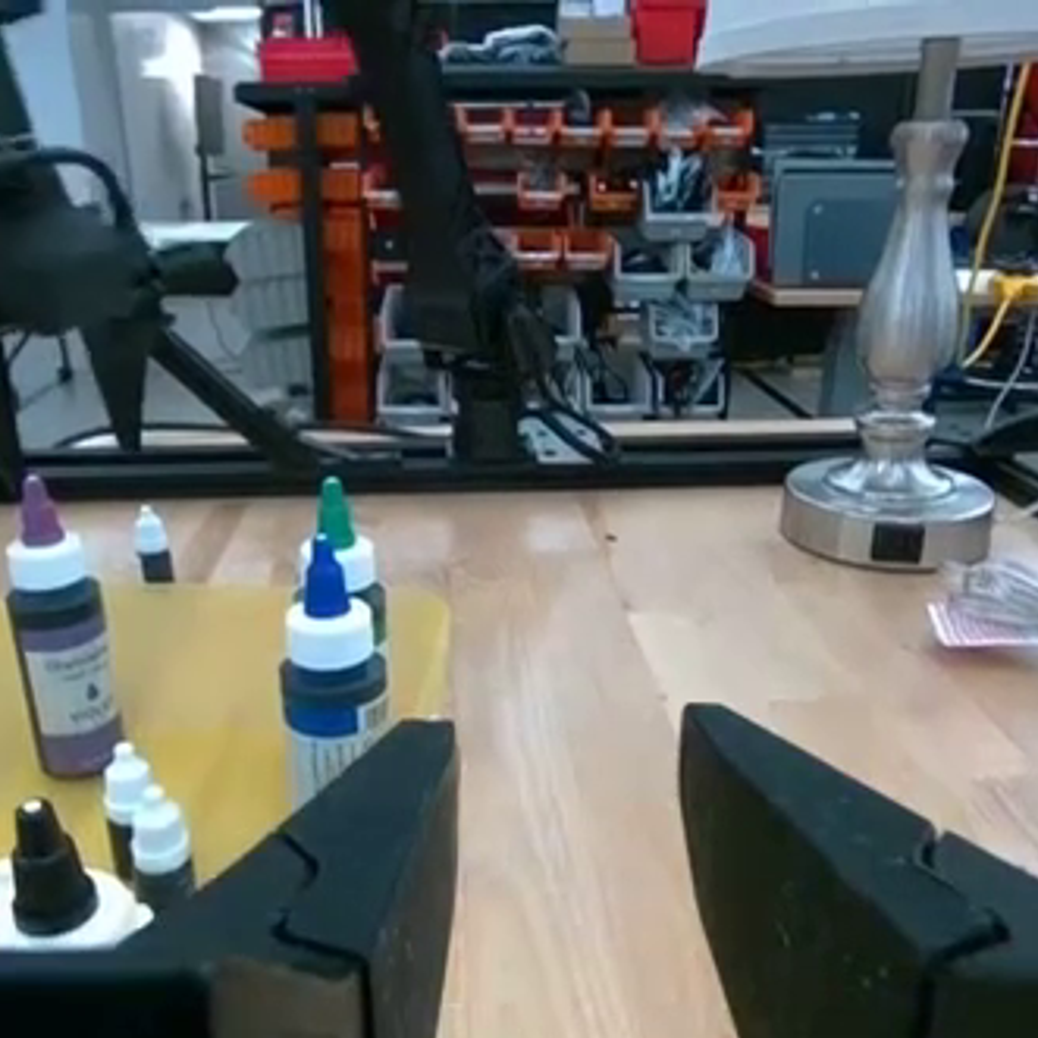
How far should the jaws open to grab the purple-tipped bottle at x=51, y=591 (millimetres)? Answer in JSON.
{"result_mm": 32}
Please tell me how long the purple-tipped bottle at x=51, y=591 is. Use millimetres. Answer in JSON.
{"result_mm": 119}
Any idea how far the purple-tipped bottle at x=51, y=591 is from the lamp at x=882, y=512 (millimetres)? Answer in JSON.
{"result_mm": 453}
